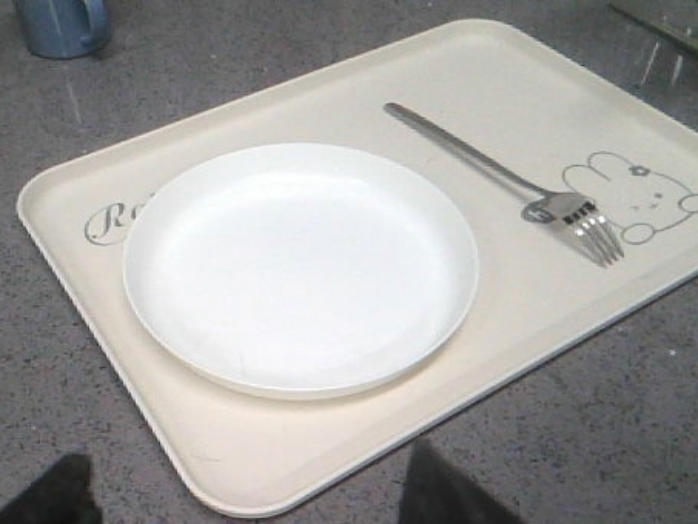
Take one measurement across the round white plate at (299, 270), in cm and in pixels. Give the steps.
True size ≈ 18.0 cm
Opposite edges: (124, 271), (476, 271)
Size in the image = 476 - 124 = 352 px
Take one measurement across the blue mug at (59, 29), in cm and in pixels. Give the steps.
True size ≈ 6.4 cm
Opposite edges: (23, 29), (110, 29)
Size in the image = 110 - 23 = 87 px
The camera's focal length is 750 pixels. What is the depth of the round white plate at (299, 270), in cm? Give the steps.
Depth = focal length × true size / size in the image = 750 × 18.0 / 352 = 38.4 cm
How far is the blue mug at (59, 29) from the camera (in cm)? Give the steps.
Depth = focal length × true size / size in the image = 750 × 6.4 / 87 = 55.2 cm
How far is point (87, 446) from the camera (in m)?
0.340
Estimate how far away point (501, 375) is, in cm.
35.4
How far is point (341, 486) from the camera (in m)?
0.322
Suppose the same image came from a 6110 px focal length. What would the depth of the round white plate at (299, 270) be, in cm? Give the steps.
Depth = focal length × true size / size in the image = 6110 × 18.0 / 352 = 312.4 cm
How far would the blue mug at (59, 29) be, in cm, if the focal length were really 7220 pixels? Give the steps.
Depth = focal length × true size / size in the image = 7220 × 6.4 / 87 = 531.1 cm
